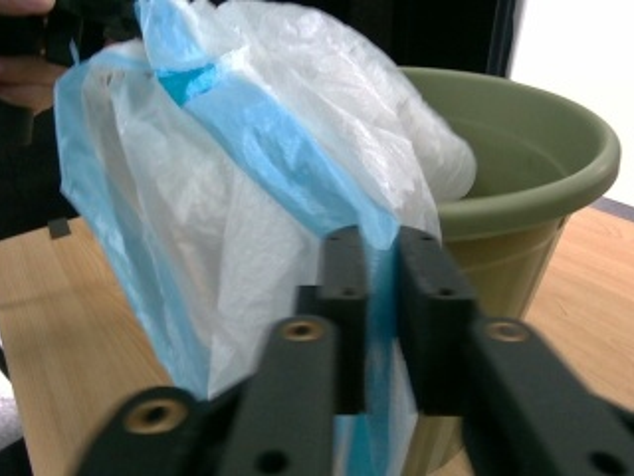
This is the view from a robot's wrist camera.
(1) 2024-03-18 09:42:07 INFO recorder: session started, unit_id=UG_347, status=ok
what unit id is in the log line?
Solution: UG_347
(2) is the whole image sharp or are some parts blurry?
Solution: a bit soft, with the near gripper parts blurry
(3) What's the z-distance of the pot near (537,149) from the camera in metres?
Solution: 0.240 m.
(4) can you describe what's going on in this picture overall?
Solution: a black gripper is holding part of a thin white and light blue plastic bag in front of a green bin-like container on a wooden surface. part of the bag hangs over the container's rim, and some fingers and dark equipment show at the upper left. the background is dark apart from a bright white area on the right.
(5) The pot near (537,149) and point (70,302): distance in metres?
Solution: 0.408 m.
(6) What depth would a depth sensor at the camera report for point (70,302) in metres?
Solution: 0.409 m.
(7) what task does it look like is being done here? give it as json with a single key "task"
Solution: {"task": "handling a plastic bag at a bin, either putting it in as a liner or taking it out"}
